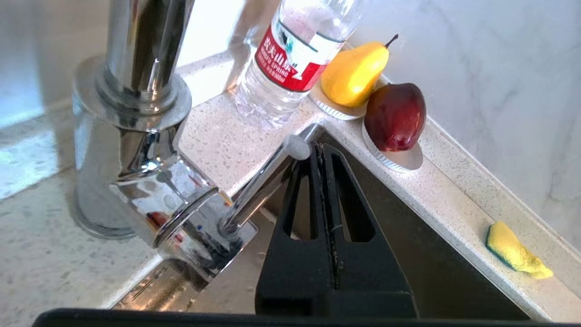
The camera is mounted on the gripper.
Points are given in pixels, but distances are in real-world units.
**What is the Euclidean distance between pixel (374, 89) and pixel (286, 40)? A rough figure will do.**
The actual distance between pixel (374, 89) and pixel (286, 40) is close to 7 inches.

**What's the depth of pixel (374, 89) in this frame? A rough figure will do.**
In this image, the depth of pixel (374, 89) is roughly 16 inches.

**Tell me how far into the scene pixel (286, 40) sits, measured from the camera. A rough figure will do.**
The photo places pixel (286, 40) at a depth of 10 inches.

